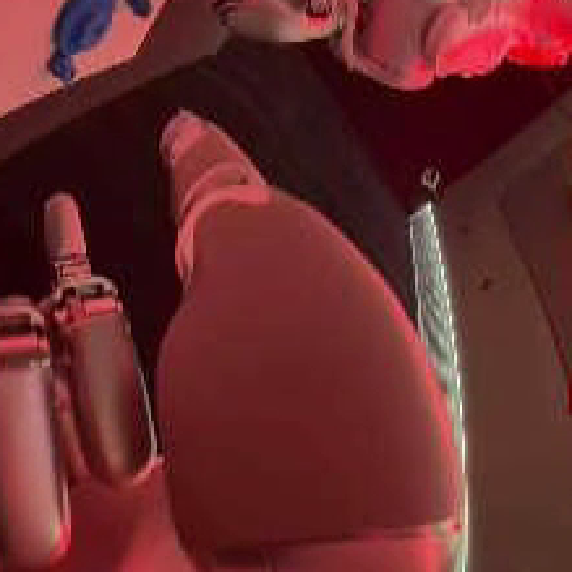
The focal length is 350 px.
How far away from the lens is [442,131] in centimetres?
257.7

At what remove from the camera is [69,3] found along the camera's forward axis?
189 mm

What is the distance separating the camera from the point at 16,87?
0.203 m

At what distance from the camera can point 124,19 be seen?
28.6cm

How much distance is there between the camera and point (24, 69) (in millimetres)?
198

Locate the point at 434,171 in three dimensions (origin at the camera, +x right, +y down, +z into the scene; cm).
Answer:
(121.6, -69.4, 273.0)

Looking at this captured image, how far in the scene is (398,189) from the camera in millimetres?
2814

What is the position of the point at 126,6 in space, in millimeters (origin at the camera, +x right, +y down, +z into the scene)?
(-140, -220, 273)

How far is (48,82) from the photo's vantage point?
0.790 ft

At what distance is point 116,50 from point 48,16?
0.151m

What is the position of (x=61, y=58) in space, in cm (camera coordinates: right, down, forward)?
(-17.4, -15.3, 22.2)

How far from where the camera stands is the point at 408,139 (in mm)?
2612

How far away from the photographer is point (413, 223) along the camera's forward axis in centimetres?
281.3
